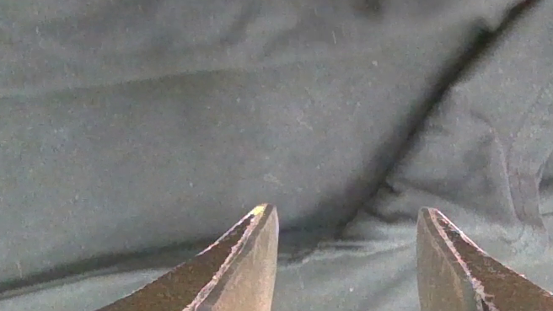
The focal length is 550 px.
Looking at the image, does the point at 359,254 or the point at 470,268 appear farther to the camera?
the point at 359,254

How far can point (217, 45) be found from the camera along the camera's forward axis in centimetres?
21.3

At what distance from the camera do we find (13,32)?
0.199 metres

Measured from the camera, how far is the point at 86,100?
0.211 metres

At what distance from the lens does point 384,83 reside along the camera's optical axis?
0.232 metres

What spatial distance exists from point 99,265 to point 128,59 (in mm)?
85

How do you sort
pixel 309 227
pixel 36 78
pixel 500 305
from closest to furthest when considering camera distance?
pixel 500 305 → pixel 36 78 → pixel 309 227

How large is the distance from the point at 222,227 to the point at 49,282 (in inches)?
2.77

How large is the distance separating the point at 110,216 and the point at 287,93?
0.085 m

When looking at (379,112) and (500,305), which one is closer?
(500,305)

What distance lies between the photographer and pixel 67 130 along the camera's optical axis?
21.4 cm

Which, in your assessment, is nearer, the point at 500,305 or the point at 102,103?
the point at 500,305

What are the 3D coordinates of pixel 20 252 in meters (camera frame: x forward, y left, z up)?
(0.225, 0.098, -0.037)

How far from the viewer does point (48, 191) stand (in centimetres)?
21.9

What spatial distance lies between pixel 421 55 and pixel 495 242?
8.9 centimetres

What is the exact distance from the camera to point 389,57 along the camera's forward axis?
0.750 feet

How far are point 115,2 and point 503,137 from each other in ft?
0.575

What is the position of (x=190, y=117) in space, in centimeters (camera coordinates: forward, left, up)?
(22.1, 3.3, 1.5)

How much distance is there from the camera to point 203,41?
21.1 centimetres

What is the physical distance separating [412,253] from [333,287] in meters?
0.042

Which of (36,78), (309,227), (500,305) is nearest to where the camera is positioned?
(500,305)

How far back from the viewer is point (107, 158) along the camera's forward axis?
0.220 metres

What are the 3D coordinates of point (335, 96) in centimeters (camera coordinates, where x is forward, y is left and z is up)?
(22.9, -2.5, 2.5)
